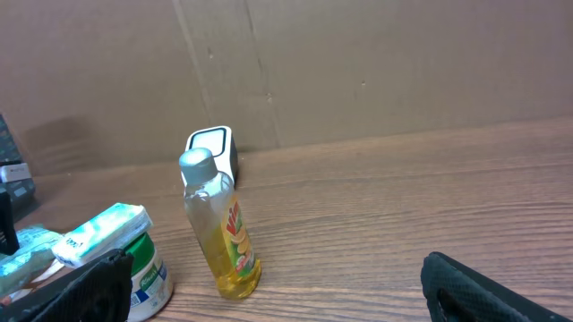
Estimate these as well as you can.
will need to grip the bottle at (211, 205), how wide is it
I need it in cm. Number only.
4.6
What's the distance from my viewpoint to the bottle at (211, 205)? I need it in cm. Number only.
26.2
